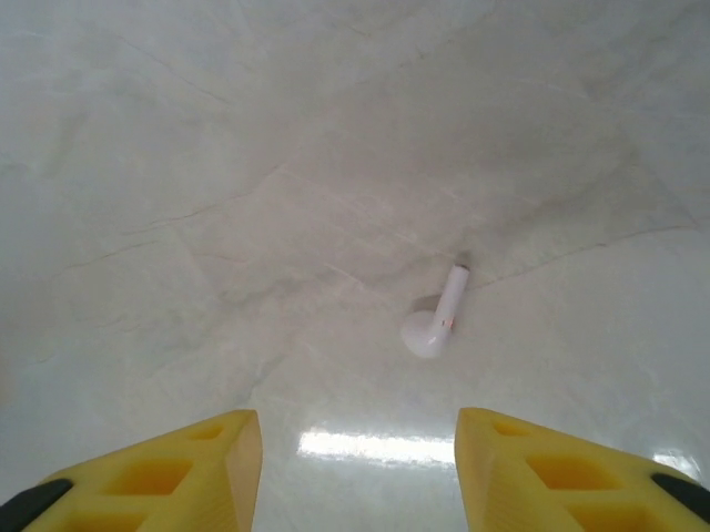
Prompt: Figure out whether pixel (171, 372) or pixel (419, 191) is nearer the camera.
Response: pixel (419, 191)

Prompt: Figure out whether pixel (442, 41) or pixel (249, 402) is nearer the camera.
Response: pixel (442, 41)

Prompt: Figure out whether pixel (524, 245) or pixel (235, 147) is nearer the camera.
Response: pixel (524, 245)

